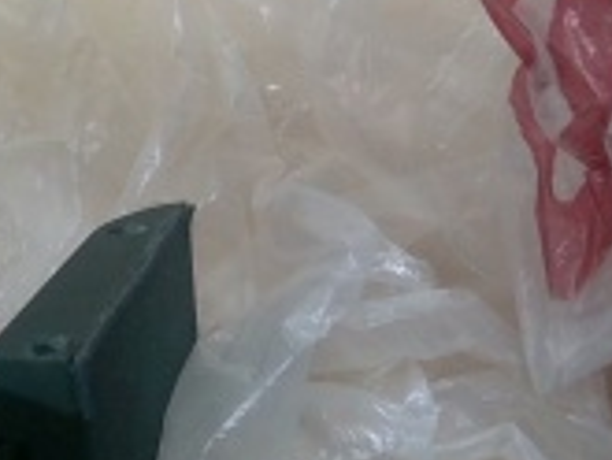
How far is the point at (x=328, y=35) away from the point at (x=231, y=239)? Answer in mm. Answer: 41
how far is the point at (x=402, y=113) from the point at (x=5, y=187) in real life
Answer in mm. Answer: 70
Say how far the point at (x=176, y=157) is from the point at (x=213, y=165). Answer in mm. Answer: 7
